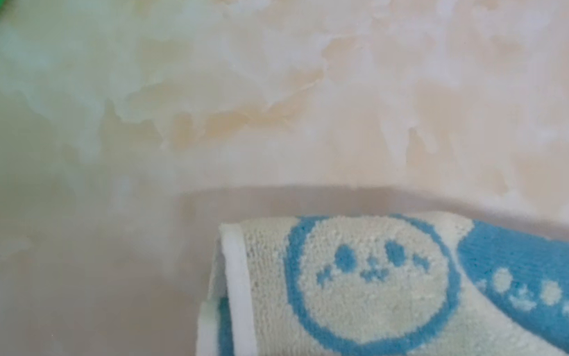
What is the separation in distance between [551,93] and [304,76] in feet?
0.31

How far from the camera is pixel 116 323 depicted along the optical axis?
15.1 centimetres

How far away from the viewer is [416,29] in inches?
7.18

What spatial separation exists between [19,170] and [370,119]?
4.92 inches

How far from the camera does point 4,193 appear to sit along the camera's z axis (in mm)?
155

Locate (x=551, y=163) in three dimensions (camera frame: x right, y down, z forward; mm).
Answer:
(98, -5, 176)

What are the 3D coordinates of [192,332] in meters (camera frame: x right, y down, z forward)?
(-0.030, 0.047, 0.152)

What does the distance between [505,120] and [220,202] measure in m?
0.11

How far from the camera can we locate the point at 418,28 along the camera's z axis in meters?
0.18

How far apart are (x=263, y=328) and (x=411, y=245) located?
0.05m

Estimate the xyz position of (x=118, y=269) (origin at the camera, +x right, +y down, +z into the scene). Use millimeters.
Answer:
(-56, 28, 154)

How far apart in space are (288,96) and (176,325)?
0.08 meters

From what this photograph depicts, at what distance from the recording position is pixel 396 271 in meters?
0.13

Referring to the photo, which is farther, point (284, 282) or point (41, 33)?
point (41, 33)

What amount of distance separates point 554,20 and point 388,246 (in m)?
0.12

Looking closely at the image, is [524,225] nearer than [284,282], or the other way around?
[284,282]

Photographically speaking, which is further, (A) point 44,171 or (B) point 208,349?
(A) point 44,171

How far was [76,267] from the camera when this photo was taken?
6.01 inches

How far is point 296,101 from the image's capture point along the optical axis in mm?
172

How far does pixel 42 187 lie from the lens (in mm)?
157

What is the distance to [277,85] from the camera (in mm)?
172
